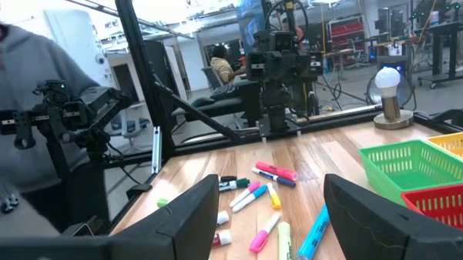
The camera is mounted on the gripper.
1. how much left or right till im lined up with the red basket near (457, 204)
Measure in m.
Right: 0.249 metres
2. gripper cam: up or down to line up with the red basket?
Down
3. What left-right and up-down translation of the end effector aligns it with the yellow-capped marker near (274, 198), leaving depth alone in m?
Right: 0.037 metres; down: 0.198 metres
